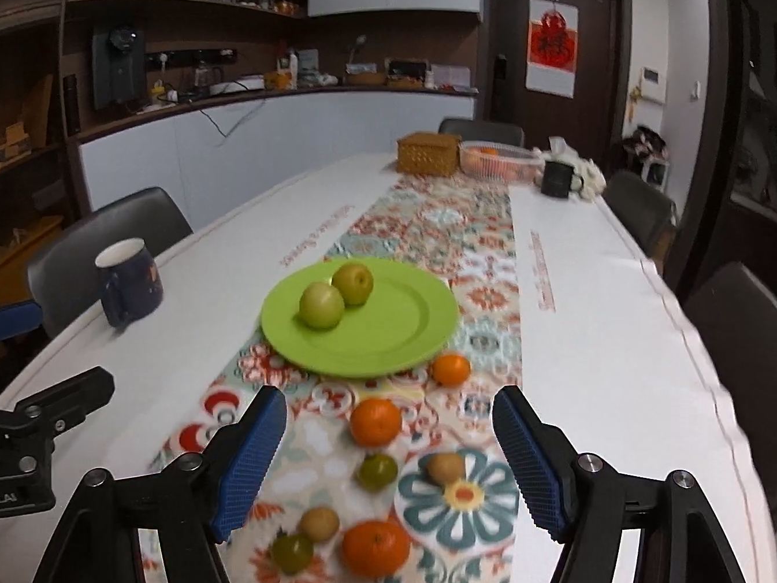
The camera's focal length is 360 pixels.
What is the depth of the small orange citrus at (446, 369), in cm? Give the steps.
True size ~ 3.6 cm
Opposite edges: (430, 369), (470, 369)
Apparent size = 470 - 430 = 40 px
Distance from the camera = focal length * true size / apparent size = 360 * 3.6 / 40 = 32.4 cm
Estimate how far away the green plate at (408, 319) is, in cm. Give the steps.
True size ~ 21.3 cm
Opposite edges: (261, 322), (458, 313)
Apparent size = sqrt((458 - 261)**2 + (322 - 313)**2) = 197 px
Distance from the camera = focal length * true size / apparent size = 360 * 21.3 / 197 = 38.9 cm
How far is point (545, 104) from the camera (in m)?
1.969
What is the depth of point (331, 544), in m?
0.194
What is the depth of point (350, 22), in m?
1.832
